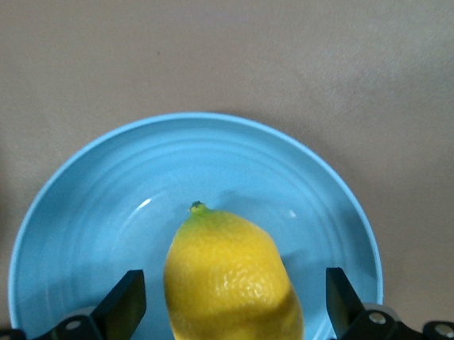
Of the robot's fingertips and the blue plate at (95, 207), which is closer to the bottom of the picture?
the robot's fingertips
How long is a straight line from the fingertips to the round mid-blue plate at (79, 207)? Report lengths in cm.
approximately 8.8 cm
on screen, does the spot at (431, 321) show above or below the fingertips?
below
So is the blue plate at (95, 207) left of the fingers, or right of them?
left
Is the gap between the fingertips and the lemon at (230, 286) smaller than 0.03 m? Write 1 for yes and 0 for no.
0
